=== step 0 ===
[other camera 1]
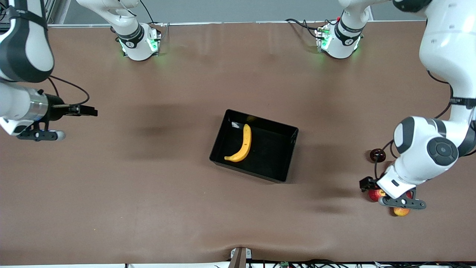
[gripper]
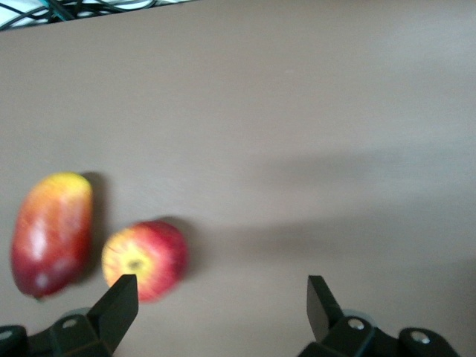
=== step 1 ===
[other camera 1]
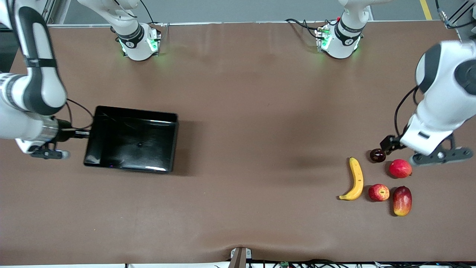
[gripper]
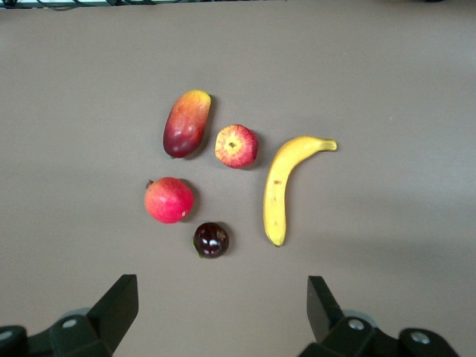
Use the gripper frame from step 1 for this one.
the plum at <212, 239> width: 59 millimetres
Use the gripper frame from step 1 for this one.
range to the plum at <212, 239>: 467 millimetres
